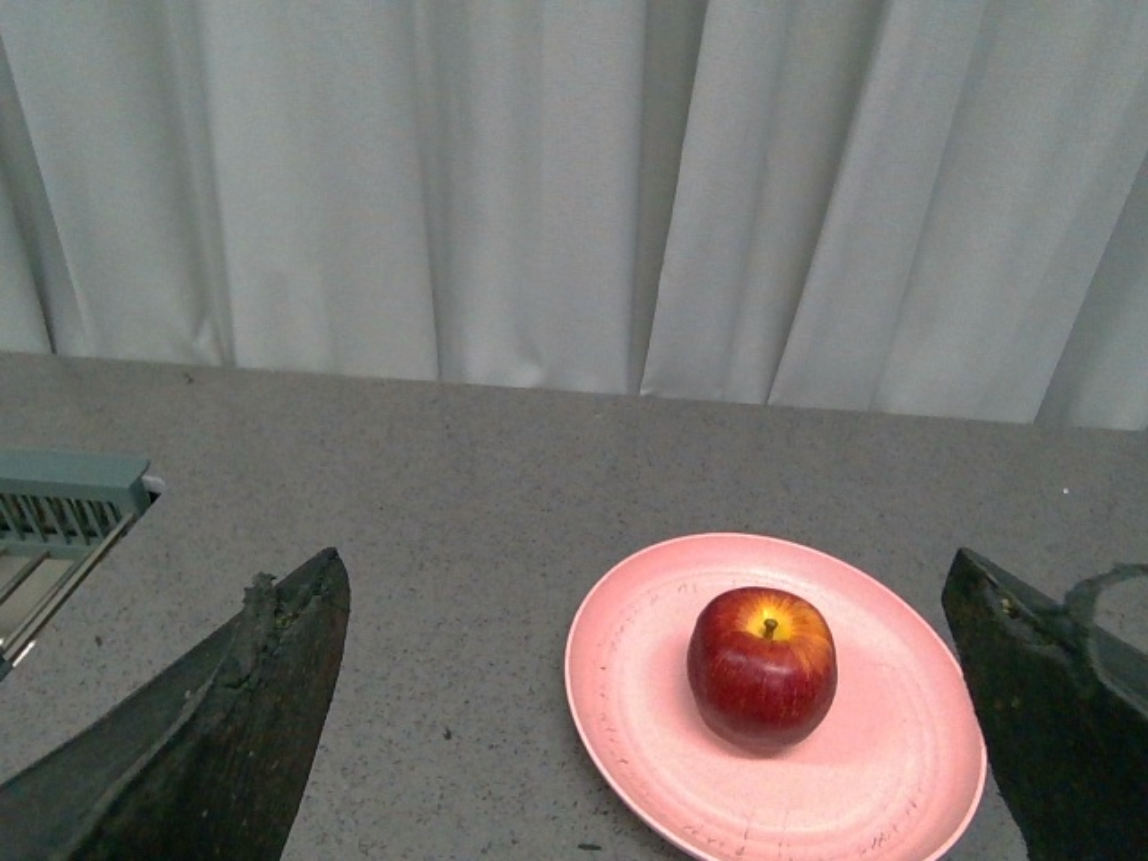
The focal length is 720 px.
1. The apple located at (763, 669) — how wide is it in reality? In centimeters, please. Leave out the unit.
7.5
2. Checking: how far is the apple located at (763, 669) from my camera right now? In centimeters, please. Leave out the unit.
35.0
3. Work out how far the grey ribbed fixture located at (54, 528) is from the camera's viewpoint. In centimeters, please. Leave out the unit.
57.9
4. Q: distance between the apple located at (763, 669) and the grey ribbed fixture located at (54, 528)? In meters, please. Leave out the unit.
0.566
